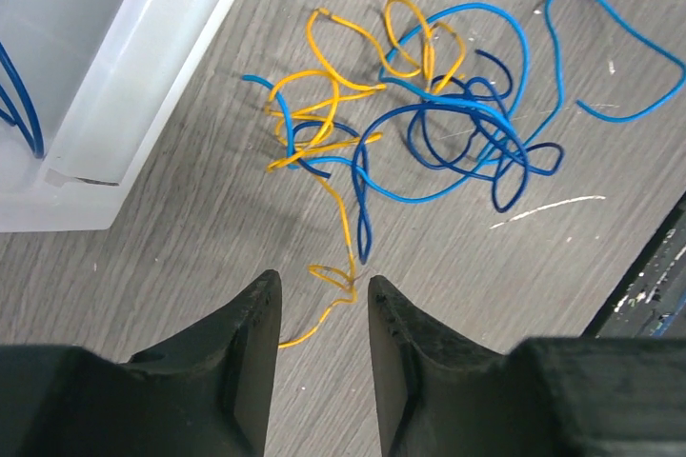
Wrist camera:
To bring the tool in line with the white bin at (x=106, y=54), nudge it left.
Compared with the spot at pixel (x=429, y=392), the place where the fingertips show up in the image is higher.
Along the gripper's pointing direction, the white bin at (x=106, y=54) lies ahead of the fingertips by 0.4 in.
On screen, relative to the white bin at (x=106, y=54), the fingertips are lower.
